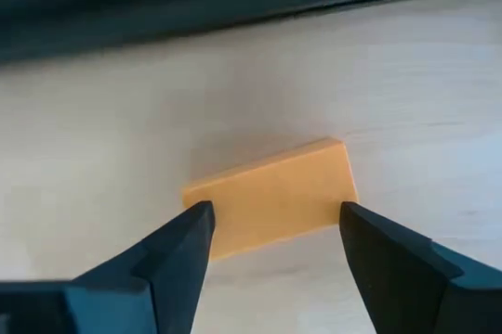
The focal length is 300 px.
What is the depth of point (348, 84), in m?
0.102
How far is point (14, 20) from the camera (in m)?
0.092
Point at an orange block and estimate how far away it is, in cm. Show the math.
Position in the image: (271, 197)
Edge pixels: (216, 219), (351, 174)
Span in the image = sqrt((351 - 216)^2 + (219 - 174)^2) = 142 px
True span ≈ 4.9 cm
Distance from the camera = focal length * true span / span in the image = 300 * 4.9 / 142 = 10.4 cm
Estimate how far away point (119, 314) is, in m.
0.044
